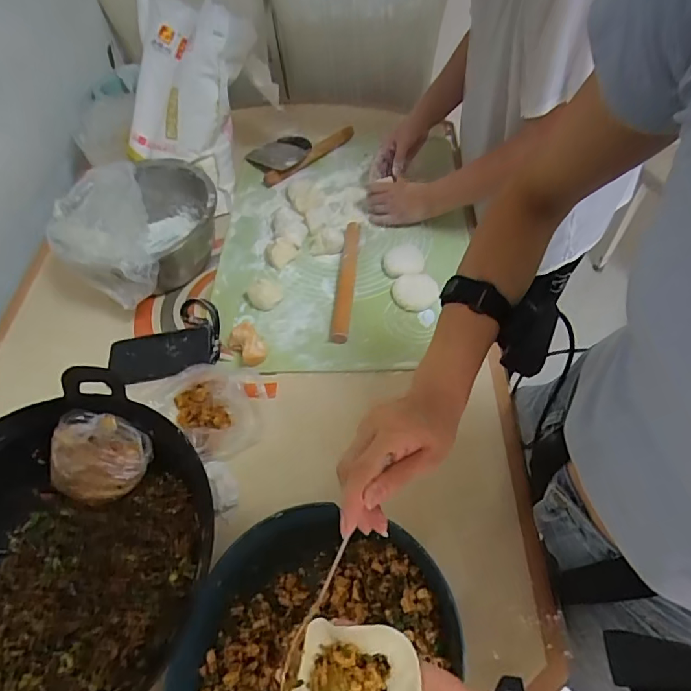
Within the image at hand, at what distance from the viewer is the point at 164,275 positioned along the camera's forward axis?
33.67 inches

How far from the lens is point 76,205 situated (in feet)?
2.842

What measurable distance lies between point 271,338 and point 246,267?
0.175 metres

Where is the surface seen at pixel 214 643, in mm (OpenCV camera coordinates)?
(-137, 310, 509)

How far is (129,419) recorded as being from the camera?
590 mm

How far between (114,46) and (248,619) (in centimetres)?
126.3

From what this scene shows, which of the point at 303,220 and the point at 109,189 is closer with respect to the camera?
the point at 109,189

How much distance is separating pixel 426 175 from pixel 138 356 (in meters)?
0.681

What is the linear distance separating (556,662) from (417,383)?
1.174 ft

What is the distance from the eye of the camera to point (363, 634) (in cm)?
40.2

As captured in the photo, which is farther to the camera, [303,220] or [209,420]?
[303,220]

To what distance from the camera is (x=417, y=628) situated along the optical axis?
47.5 centimetres

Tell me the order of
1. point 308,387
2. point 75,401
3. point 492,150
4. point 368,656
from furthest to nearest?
point 492,150, point 308,387, point 75,401, point 368,656

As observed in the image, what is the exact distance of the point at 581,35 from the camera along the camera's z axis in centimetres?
58.4

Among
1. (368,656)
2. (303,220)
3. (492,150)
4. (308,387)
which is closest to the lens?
(368,656)

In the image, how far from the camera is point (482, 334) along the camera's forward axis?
0.426 meters

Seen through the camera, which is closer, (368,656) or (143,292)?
(368,656)

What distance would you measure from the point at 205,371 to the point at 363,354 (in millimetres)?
241

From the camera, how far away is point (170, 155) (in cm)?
91.4

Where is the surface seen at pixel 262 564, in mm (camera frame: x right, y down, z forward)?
(-95, 252, 563)

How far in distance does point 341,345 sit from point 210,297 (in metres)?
0.265

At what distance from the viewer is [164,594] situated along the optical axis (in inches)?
20.56

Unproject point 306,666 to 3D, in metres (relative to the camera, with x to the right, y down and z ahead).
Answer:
(-0.032, 0.267, 0.407)
